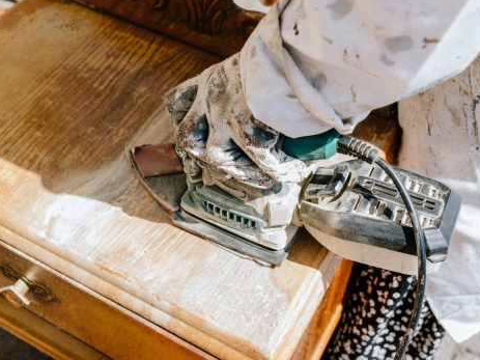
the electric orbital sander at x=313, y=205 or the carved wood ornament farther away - the carved wood ornament
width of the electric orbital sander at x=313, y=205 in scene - 11 centimetres
